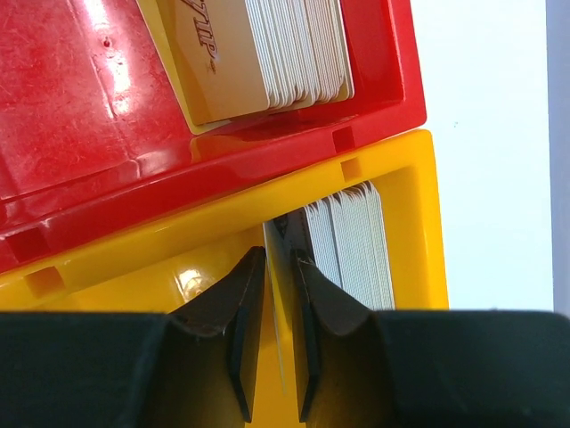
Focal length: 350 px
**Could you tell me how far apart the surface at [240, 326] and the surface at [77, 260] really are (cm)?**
~4.6 cm

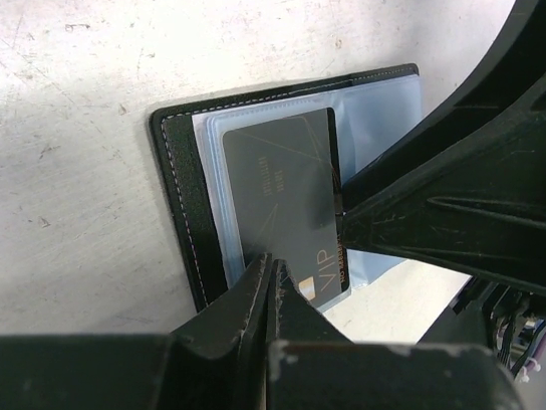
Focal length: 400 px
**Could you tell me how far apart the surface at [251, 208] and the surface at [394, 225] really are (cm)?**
~5.3 cm

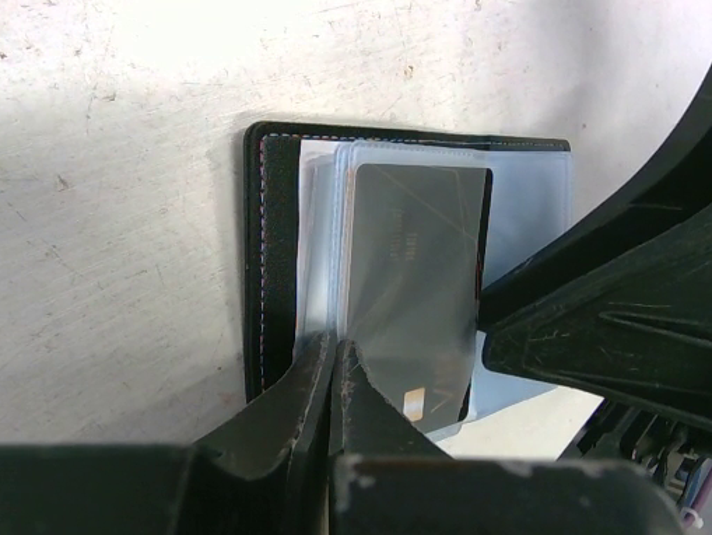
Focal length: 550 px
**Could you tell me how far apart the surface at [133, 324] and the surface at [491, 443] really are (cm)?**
~15.8 cm

